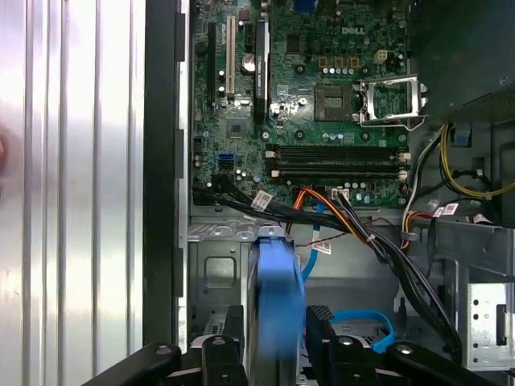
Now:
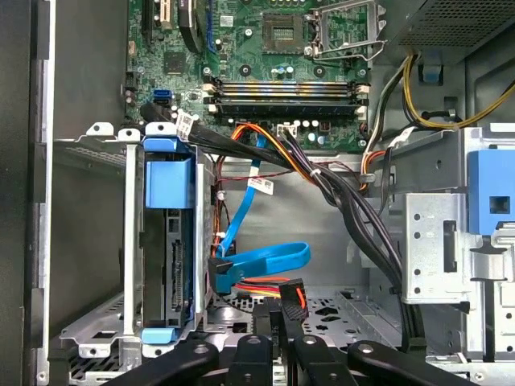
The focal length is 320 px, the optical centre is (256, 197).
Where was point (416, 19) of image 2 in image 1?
[460, 108]
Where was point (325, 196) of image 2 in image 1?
[378, 257]
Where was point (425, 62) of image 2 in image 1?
[456, 126]
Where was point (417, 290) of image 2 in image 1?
[475, 360]
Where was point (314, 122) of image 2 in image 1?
[362, 184]
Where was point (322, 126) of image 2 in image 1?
[368, 187]
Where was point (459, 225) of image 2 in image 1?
[509, 308]
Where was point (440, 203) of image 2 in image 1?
[494, 291]
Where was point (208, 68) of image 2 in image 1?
[267, 133]
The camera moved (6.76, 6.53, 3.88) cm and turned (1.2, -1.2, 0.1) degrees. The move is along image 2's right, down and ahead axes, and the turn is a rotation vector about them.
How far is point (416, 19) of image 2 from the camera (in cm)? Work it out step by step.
In image 1: (460, 108)
Lens distortion: small
Without the rotation = (460, 108) rotated by (-1.2, 1.2, -0.1) degrees = (468, 114)
Shift in y = 114 - 19 = 95 px
Pixels from centre = 114 - 197 = -83 px
Depth = (focal length · move down - pixels from centre · move ahead) / shift = (320 · 6.53 - (-83) · 3.88) / 95 = (2089.6 - (-322.04)) / 95 = 2411.64 / 95 = 25.4 cm
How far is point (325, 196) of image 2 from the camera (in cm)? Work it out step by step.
In image 1: (378, 257)
Lens distortion: small
Without the rotation = (378, 257) rotated by (-1.2, 1.2, -0.1) degrees = (386, 264)
Shift in y = 264 - 196 = 68 px
Pixels from centre = 264 - 197 = 67 px
Depth = (focal length · move down - pixels from centre · move ahead) / shift = (320 · 6.53 - 67 · 3.88) / 68 = (2089.6 - 259.96) / 68 = 1829.64 / 68 = 26.9 cm
